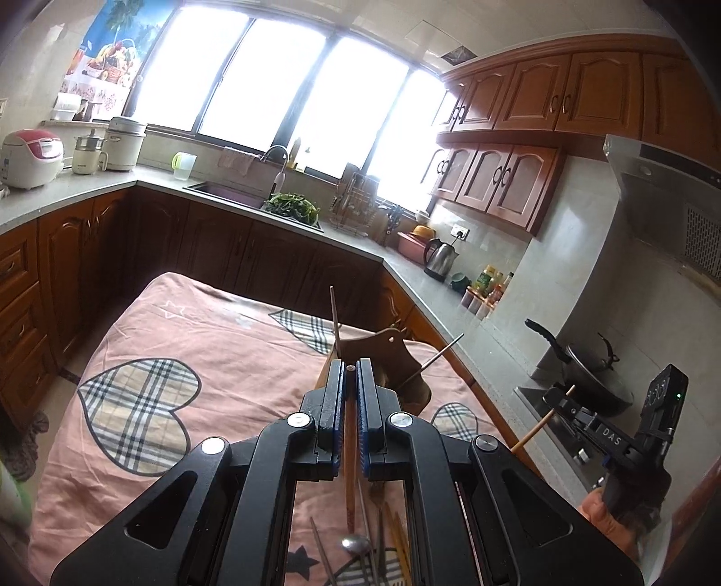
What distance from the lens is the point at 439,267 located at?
159.9 centimetres

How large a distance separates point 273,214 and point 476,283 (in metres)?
1.177

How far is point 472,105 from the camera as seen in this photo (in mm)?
1253

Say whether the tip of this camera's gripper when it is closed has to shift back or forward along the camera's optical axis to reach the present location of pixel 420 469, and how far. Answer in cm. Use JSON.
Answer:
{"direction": "back", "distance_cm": 7.5}

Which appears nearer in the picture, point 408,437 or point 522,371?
point 408,437

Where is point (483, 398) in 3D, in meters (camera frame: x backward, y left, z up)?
(-0.648, -0.367, -0.275)

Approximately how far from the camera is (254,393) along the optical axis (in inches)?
15.79

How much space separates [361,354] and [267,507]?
13.53 inches

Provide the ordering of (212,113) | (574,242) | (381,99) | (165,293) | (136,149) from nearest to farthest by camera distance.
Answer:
1. (165,293)
2. (574,242)
3. (136,149)
4. (212,113)
5. (381,99)

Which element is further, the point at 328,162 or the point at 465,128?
the point at 328,162

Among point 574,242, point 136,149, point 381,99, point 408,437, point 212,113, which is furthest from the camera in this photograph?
point 381,99

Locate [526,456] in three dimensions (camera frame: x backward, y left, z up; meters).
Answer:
(-0.455, -0.408, -0.365)

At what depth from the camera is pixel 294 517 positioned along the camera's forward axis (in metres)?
0.244

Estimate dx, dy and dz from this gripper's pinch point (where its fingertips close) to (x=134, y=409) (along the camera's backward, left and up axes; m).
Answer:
(-0.129, 0.274, -0.112)

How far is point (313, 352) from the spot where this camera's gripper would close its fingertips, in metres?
0.454

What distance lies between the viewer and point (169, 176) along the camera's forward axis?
4.342 ft

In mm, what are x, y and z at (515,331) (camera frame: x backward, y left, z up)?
(-944, -663, -140)

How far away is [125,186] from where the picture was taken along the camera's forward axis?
0.934 metres

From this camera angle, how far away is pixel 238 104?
1.566 meters

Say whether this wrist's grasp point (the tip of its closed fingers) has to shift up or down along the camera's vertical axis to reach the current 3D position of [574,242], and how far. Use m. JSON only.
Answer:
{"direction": "up", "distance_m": 0.232}

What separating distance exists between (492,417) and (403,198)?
6.141 feet

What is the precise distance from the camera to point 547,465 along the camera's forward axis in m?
0.396

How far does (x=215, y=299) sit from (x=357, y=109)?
1.873m

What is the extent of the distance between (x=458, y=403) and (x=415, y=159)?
77.45 inches

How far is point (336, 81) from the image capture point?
1629 millimetres

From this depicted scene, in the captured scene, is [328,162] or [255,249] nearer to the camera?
[255,249]

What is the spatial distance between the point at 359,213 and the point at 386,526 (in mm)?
1686
